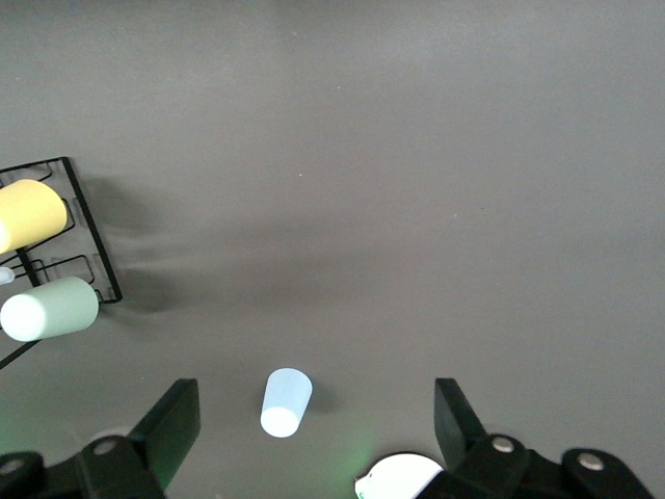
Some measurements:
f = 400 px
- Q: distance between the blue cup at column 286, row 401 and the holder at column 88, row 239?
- approx 383 millimetres
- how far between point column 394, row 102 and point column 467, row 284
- My estimate is 275 millimetres.
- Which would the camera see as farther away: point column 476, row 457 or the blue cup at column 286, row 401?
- That would be the blue cup at column 286, row 401.
